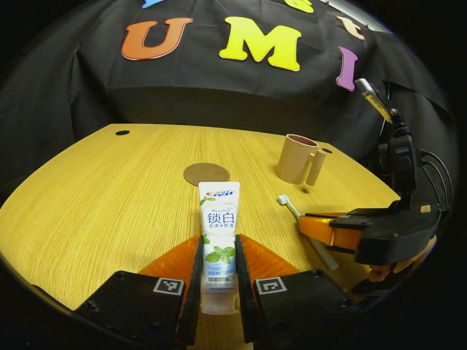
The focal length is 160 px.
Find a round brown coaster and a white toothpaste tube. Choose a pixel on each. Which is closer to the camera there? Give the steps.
Round brown coaster: pixel (203, 171), depth ≈ 32.6 cm
White toothpaste tube: pixel (219, 192), depth ≈ 14.3 cm
Depths: 14.3 < 32.6
Closer to the camera: white toothpaste tube
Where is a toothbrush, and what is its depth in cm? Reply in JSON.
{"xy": [282, 199], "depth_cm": 25.8}
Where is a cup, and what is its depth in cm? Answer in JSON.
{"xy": [301, 158], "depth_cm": 28.3}
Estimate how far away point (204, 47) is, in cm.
45.0
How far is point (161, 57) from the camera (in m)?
0.450
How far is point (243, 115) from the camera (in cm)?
61.0
